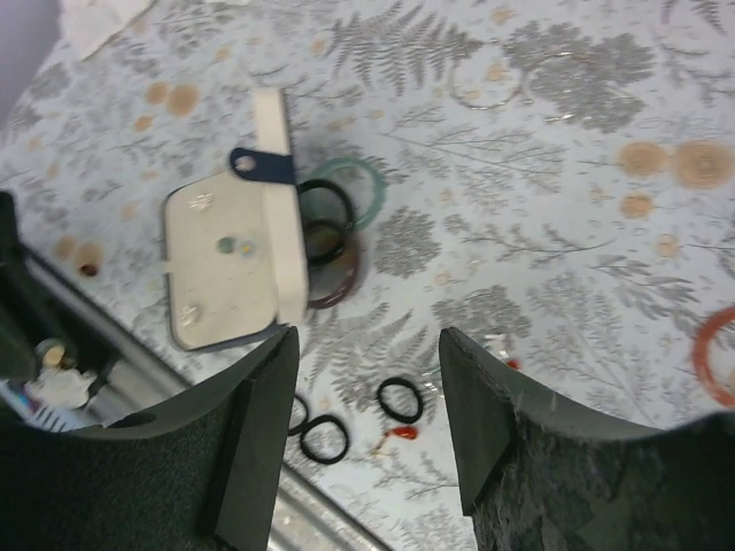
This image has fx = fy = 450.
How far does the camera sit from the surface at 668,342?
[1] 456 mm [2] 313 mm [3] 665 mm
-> 2
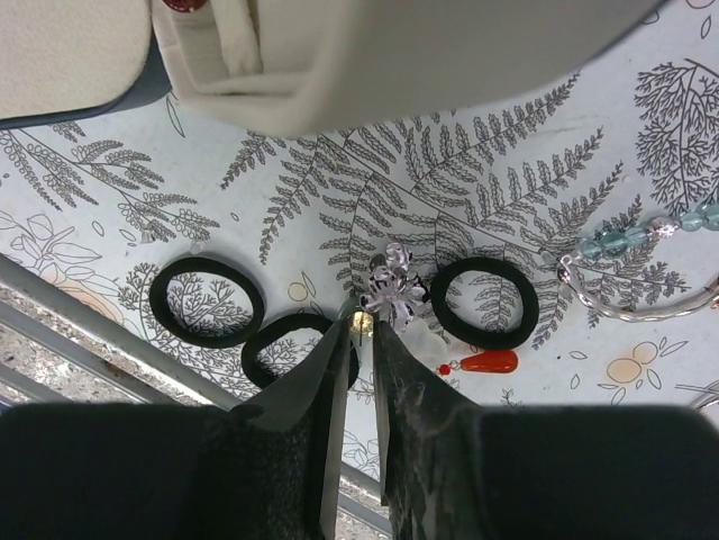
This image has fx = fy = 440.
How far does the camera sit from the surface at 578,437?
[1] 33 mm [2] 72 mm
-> 1
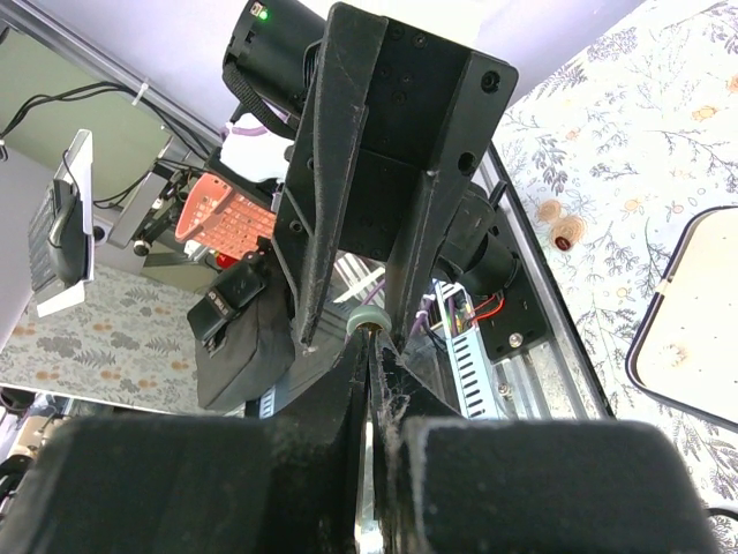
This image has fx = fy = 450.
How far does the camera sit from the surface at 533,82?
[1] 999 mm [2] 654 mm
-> 2
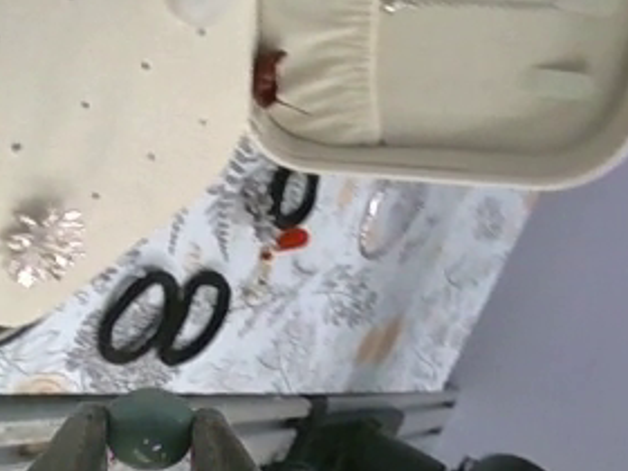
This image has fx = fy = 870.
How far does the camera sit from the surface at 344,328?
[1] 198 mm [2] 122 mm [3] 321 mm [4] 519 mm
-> 4
